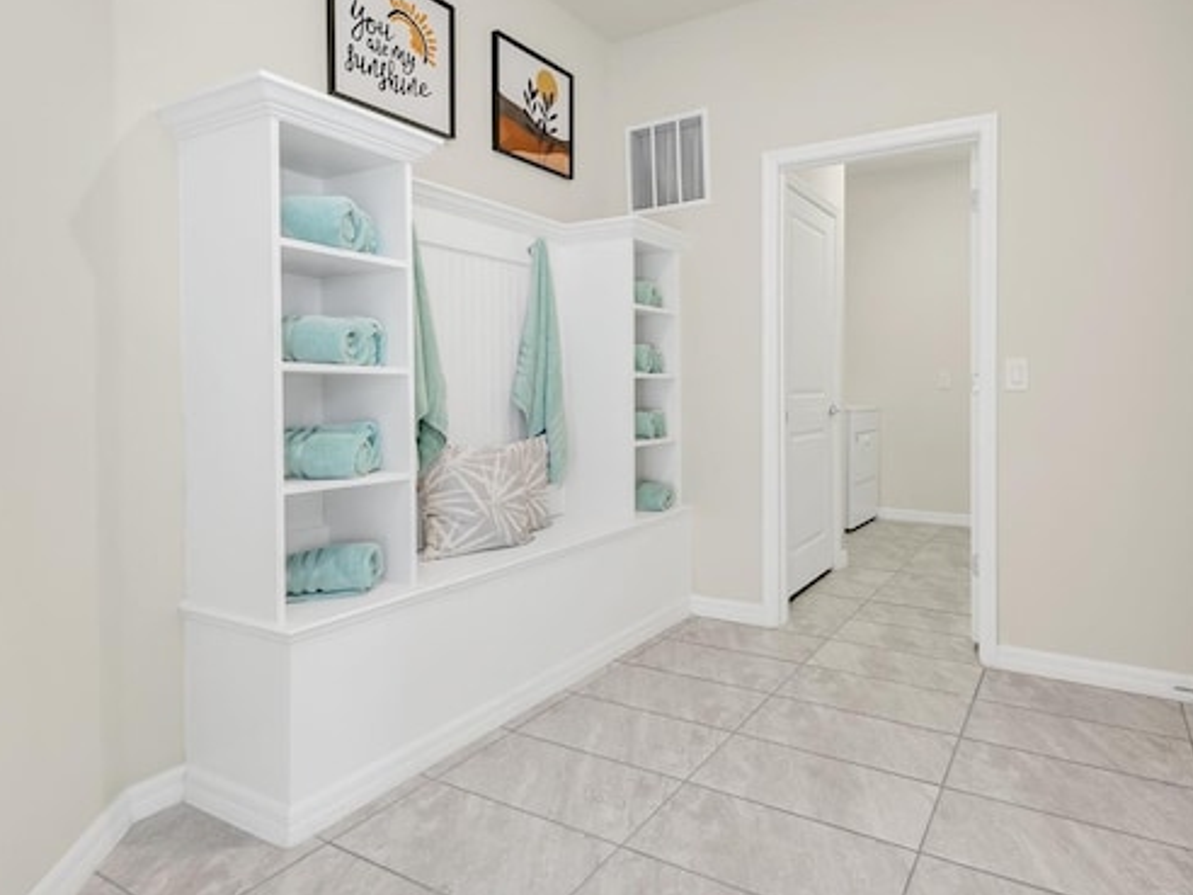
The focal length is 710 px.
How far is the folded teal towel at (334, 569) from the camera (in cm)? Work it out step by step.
Opposite edges: (285, 571), (384, 565)
Actual span: about 26.6 cm
Apparent span = sqrt((384 - 285)^2 + (571 - 565)^2) = 99 px
Depth = focal length * actual span / apparent span = 710 * 26.6 / 99 = 190.8 cm
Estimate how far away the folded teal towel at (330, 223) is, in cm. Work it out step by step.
Opposite edges: (281, 212), (377, 229)
Actual span: about 25.7 cm
Apparent span = sqrt((377 - 281)^2 + (229 - 212)^2) = 97 px
Depth = focal length * actual span / apparent span = 710 * 25.7 / 97 = 188.1 cm
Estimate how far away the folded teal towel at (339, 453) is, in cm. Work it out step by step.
Opposite edges: (284, 456), (381, 446)
Actual span: about 25.9 cm
Apparent span = sqrt((381 - 284)^2 + (456 - 446)^2) = 98 px
Depth = focal length * actual span / apparent span = 710 * 25.9 / 98 = 187.6 cm
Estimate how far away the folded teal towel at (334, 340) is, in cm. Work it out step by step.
Opposite edges: (282, 338), (385, 342)
Actual span: about 27.2 cm
Apparent span = sqrt((385 - 282)^2 + (342 - 338)^2) = 103 px
Depth = focal length * actual span / apparent span = 710 * 27.2 / 103 = 187.5 cm
